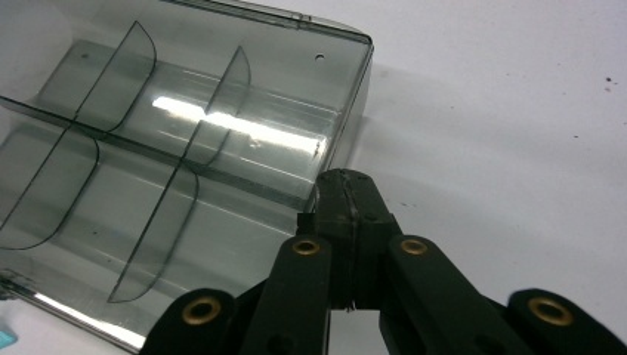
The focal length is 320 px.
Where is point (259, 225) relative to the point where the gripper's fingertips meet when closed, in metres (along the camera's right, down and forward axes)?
(-0.033, 0.016, 0.037)

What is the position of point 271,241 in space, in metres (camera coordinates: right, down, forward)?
(-0.019, 0.029, 0.146)

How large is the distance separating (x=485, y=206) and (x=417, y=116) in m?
0.053

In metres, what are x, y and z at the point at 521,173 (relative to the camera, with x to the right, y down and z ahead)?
(0.097, -0.001, 0.148)

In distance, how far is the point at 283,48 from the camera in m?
0.176

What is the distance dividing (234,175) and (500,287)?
12.8cm

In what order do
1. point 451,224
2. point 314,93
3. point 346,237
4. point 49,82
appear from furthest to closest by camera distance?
point 49,82
point 314,93
point 451,224
point 346,237

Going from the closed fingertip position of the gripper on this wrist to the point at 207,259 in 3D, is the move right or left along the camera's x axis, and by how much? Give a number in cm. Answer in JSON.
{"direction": "left", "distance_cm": 5.7}

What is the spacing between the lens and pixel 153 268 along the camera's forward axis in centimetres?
14.8

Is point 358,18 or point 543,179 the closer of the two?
point 543,179

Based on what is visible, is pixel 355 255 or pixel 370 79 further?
pixel 370 79

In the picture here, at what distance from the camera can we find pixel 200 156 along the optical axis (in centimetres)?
16.4

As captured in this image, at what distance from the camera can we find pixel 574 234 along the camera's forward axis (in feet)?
0.453

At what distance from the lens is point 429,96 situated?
163 mm

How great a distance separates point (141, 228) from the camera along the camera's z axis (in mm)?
154

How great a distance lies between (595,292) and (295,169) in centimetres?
13.6

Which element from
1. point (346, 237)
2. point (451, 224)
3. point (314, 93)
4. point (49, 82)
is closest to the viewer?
point (346, 237)

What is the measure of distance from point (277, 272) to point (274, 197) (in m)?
0.090

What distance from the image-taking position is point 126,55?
190mm

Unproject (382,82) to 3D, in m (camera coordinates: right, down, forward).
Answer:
(0.036, -0.050, 0.168)

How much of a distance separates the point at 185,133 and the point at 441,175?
0.130m

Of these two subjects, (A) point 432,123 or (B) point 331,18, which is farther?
(B) point 331,18

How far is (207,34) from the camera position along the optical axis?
7.36 inches

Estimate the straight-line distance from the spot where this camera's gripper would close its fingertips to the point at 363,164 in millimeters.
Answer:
46

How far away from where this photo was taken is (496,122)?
0.515 feet

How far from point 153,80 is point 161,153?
0.047 m

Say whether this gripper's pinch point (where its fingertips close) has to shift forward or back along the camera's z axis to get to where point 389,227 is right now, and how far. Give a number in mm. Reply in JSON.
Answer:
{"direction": "back", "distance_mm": 35}
